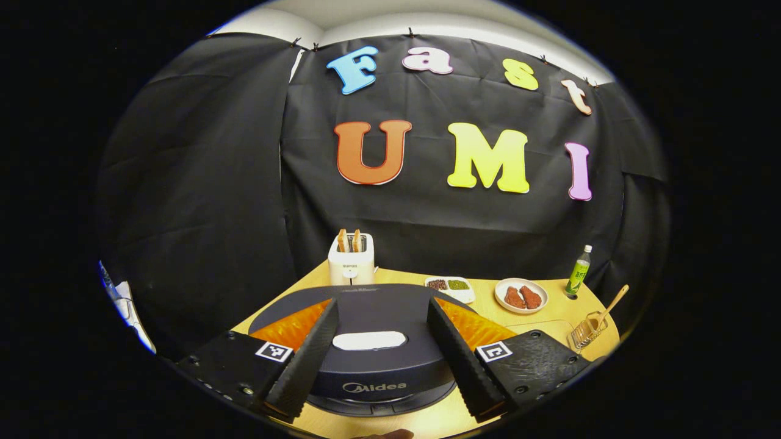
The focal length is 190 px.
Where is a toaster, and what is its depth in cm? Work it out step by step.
Position in the image: (351, 259)
Opposite edges: (328, 261), (374, 258)
Apparent size = √((374 − 328)² + (261 − 258)²) = 46 px
Actual size ≈ 11.5 cm
Depth = focal length × actual size ÷ apparent size = 190 × 11.5 ÷ 46 = 47.5 cm
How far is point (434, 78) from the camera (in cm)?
56.9
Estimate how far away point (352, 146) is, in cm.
68.7
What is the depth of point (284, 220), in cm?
79.9
